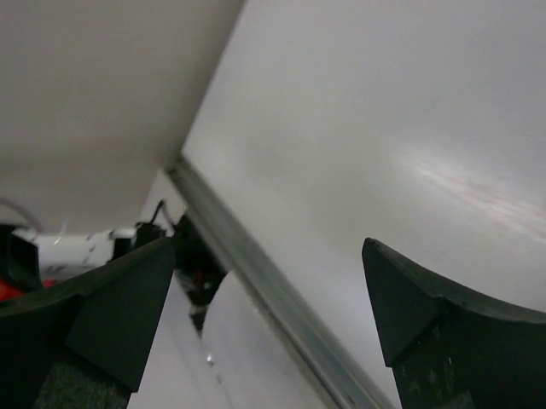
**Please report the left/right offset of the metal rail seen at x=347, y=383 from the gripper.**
81 mm right

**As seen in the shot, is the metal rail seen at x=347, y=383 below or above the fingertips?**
below

